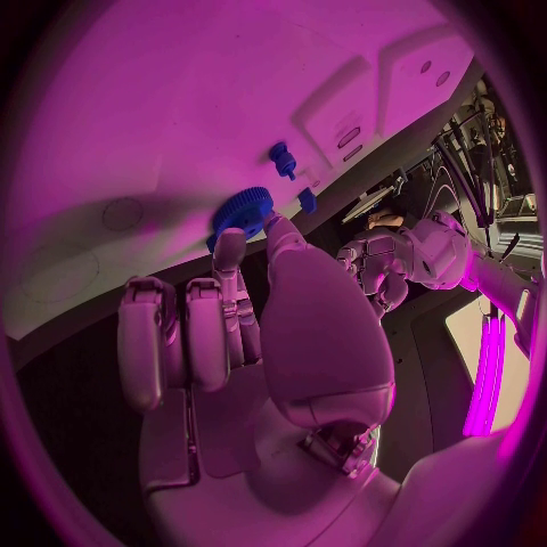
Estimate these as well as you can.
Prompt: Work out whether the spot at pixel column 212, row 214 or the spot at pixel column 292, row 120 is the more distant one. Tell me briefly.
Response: Farther: the spot at pixel column 212, row 214

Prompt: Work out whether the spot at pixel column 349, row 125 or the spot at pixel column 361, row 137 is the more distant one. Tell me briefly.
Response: Farther: the spot at pixel column 361, row 137

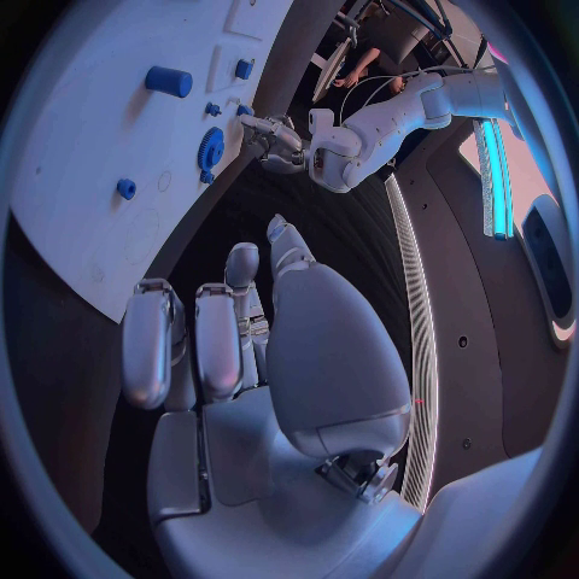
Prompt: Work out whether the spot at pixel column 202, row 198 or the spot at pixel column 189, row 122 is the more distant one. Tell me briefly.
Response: Farther: the spot at pixel column 202, row 198

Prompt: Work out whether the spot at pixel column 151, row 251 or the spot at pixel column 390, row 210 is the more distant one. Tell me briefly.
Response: Farther: the spot at pixel column 390, row 210

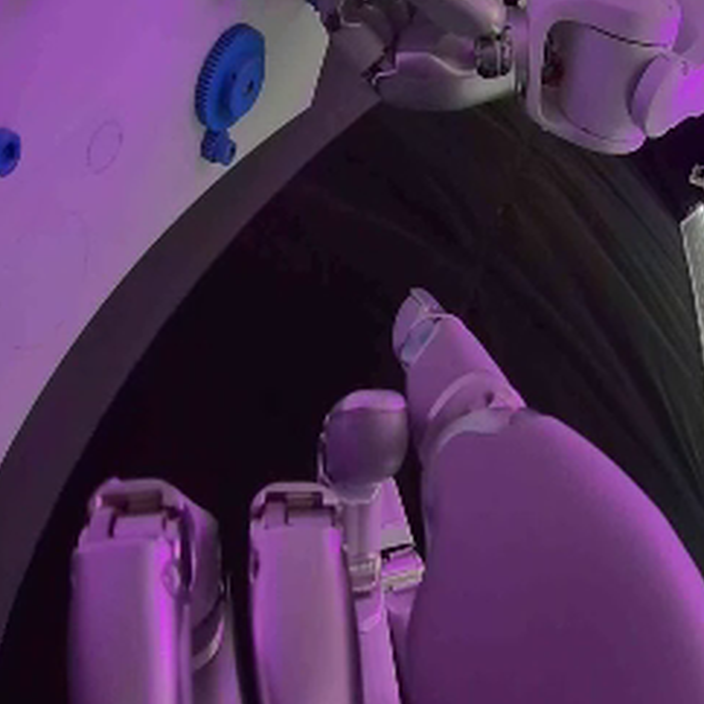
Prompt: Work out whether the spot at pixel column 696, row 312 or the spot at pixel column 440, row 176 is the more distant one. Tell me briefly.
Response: Farther: the spot at pixel column 696, row 312

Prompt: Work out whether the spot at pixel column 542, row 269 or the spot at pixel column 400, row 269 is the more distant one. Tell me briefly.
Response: Farther: the spot at pixel column 542, row 269

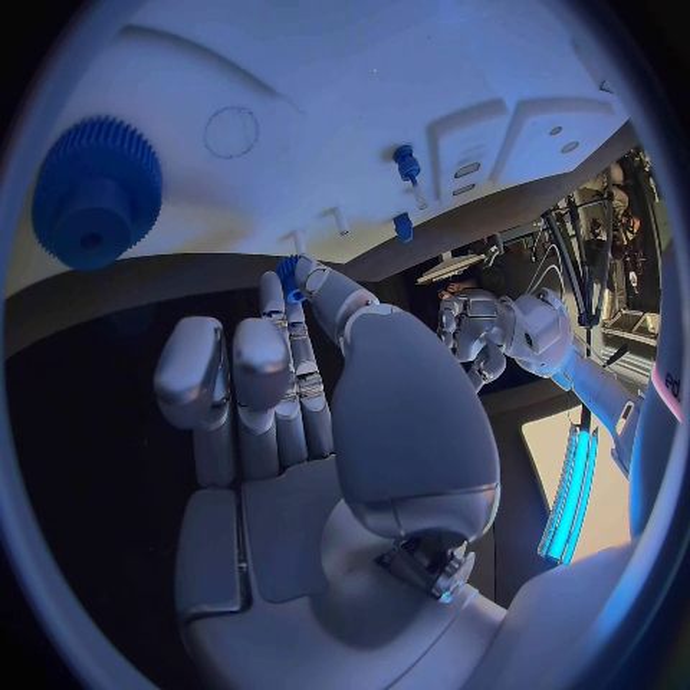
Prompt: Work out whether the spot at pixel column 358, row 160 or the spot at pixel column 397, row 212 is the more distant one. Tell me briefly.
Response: Farther: the spot at pixel column 397, row 212

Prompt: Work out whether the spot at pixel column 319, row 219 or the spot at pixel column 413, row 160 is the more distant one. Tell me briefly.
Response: Farther: the spot at pixel column 319, row 219

